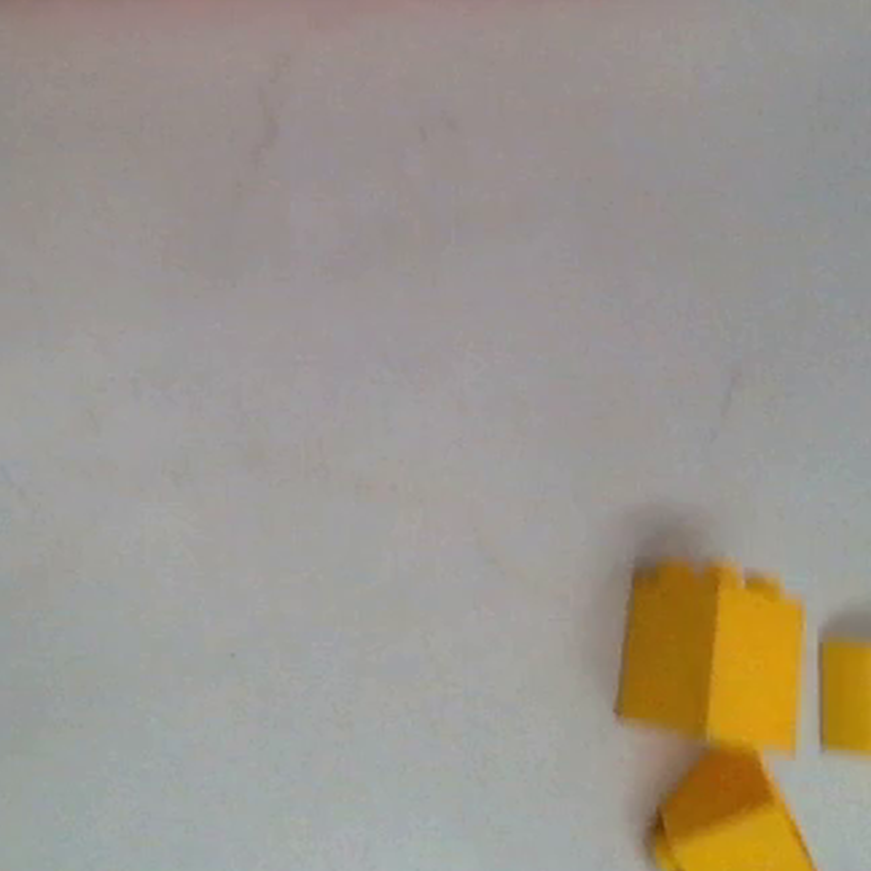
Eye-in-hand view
1. Give the along-axis distance from the fingertip plane to the loose yellow bricks near x=711, y=651.
[A] 24.3 cm
[B] 47.2 cm
[C] 6.4 cm
[D] 12.5 cm
[D] 12.5 cm
2. Please report the left/right offset of the loose yellow bricks near x=711, y=651 from the gripper.
[A] 7.9 cm to the right
[B] 7.9 cm to the left
[A] 7.9 cm to the right
